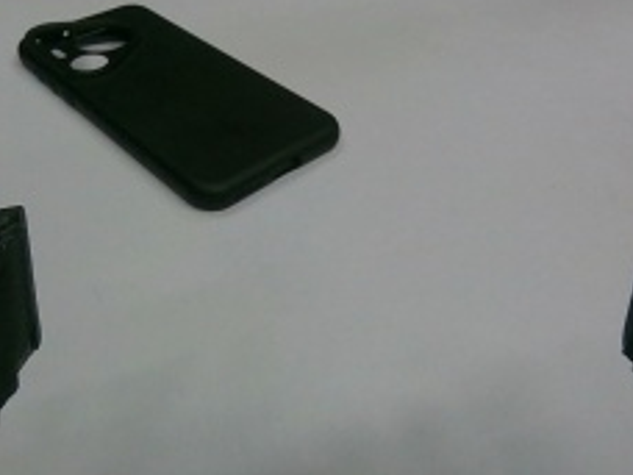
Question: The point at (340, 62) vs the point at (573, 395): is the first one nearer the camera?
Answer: no

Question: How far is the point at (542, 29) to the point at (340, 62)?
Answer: 133 mm

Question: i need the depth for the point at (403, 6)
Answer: Roughly 370 mm.

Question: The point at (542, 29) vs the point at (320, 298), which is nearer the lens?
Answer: The point at (320, 298).

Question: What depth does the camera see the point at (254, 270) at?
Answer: About 208 mm from the camera.

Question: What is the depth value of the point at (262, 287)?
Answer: That's 203 mm.

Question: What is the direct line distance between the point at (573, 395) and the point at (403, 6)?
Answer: About 266 mm apart.

